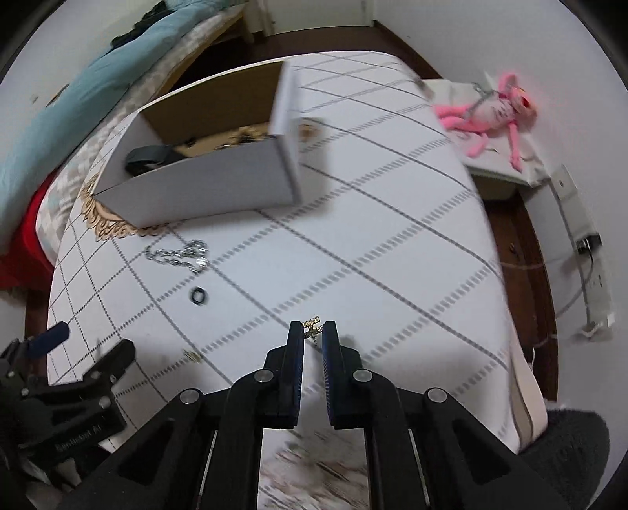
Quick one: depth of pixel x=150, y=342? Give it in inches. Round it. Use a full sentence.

The z-distance from the camera to pixel x=150, y=342 is 6 inches.

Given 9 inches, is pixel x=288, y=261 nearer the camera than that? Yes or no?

Yes.

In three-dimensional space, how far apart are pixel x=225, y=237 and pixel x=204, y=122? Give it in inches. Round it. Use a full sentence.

From pixel x=225, y=237 to pixel x=204, y=122 it is 6 inches.

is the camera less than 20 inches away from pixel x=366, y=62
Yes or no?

Yes.

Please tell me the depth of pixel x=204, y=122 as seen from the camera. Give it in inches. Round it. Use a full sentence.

Looking through the camera, pixel x=204, y=122 is about 8 inches away.

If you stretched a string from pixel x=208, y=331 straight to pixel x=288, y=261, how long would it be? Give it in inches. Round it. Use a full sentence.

Going straight from pixel x=208, y=331 to pixel x=288, y=261 covers 3 inches.

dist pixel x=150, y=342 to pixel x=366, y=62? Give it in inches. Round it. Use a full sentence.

As the crow flies, pixel x=150, y=342 to pixel x=366, y=62 is 17 inches.

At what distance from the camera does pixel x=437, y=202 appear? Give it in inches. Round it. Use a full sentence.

Along the camera's viewing axis, pixel x=437, y=202 is 7 inches out.

